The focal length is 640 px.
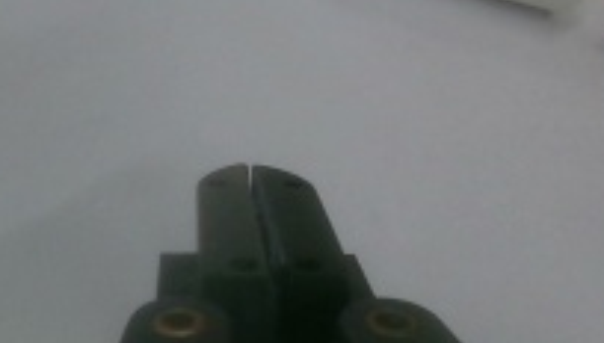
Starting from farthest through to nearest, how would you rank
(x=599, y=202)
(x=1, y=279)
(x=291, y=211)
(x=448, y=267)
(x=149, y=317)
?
(x=599, y=202)
(x=448, y=267)
(x=1, y=279)
(x=291, y=211)
(x=149, y=317)

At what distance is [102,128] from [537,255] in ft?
0.358

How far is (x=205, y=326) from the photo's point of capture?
0.069 metres

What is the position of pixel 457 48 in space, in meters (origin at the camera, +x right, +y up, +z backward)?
(0.044, 0.036, -0.200)

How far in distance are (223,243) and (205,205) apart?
0.037 feet

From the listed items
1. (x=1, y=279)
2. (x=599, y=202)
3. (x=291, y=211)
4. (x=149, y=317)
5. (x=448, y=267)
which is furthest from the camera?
(x=599, y=202)

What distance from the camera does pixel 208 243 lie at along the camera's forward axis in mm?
84

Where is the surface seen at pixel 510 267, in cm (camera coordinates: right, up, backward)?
(4.8, -2.3, -16.2)

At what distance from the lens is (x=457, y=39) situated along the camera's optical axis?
0.202m

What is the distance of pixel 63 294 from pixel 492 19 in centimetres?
15.5

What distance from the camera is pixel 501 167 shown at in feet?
0.588

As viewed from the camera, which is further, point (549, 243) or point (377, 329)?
point (549, 243)

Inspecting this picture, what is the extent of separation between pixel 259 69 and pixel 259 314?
0.346 ft

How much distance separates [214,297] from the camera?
7.8cm

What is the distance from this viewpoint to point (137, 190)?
143 millimetres

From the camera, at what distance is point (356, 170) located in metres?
0.164

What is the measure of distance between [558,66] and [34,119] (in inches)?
6.04

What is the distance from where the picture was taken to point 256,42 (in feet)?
0.585

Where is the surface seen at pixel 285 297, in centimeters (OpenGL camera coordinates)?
(-0.2, -1.6, -8.0)

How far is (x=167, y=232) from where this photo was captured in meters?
0.140

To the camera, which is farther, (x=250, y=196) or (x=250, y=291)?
(x=250, y=196)

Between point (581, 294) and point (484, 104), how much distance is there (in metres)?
0.056

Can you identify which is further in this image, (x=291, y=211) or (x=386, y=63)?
(x=386, y=63)
